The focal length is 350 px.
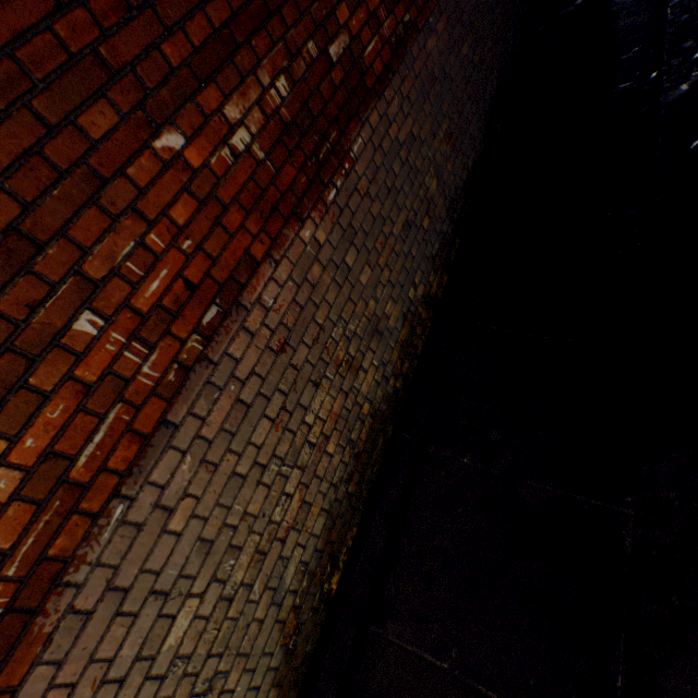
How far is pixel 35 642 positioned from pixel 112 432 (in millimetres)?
714

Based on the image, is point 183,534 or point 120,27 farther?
point 183,534

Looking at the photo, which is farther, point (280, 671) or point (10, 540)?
point (280, 671)

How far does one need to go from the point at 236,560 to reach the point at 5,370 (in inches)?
51.5

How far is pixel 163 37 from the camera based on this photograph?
52.1 inches

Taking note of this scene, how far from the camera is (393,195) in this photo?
8.71 ft

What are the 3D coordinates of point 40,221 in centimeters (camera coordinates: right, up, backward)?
(-98, 40, -110)

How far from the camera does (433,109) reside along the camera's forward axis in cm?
306

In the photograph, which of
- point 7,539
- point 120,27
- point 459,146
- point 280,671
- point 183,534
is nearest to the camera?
point 7,539

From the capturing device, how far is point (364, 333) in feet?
8.09

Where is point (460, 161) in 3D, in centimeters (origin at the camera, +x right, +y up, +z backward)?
(112, 188, -351)

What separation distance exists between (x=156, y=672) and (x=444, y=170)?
392 cm

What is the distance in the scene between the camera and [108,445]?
1312 mm

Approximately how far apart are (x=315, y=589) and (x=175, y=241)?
2162mm

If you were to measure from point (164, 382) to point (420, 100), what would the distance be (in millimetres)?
2950

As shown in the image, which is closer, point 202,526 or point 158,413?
point 158,413

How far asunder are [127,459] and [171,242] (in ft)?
2.90

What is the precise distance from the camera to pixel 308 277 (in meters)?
2.04

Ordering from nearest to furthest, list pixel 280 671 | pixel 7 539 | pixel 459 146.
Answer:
pixel 7 539
pixel 280 671
pixel 459 146

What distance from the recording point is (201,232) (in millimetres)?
1533

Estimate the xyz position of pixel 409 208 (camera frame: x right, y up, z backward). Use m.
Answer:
(0.49, 1.14, -2.83)

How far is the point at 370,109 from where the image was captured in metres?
2.40

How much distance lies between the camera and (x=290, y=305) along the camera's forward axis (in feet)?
6.40
